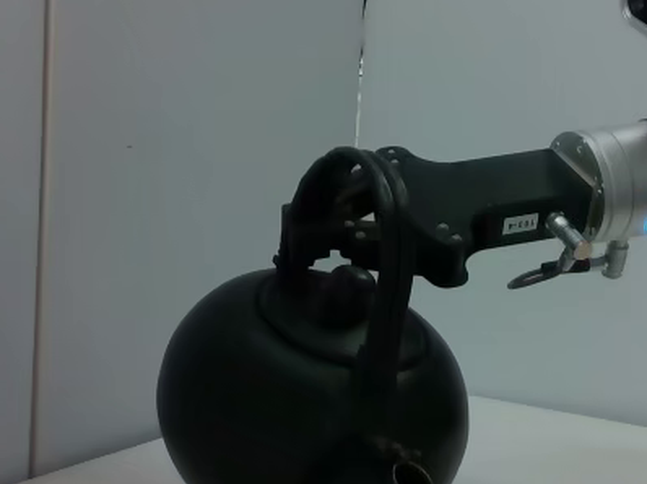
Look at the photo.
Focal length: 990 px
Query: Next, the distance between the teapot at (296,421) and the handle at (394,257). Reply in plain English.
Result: Straight-line distance, the teapot at (296,421) to the handle at (394,257): 2.7 inches.
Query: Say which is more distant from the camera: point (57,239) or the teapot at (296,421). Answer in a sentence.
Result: Of point (57,239) and the teapot at (296,421), the one sitting further away is point (57,239).
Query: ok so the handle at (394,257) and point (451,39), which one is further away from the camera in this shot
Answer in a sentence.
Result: When the handle at (394,257) and point (451,39) are compared by camera distance, the farther is point (451,39).
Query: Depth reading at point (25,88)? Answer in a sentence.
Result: From where the picture was taken, point (25,88) is about 23.4 inches away.
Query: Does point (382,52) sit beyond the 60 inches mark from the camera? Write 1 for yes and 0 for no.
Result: 0
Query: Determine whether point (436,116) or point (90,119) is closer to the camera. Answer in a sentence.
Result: Comparing point (436,116) and point (90,119), the smaller distance from the camera belongs to point (90,119).
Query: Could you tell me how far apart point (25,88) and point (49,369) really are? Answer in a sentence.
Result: In the real scene, point (25,88) and point (49,369) are separated by 7.0 inches, point to point.
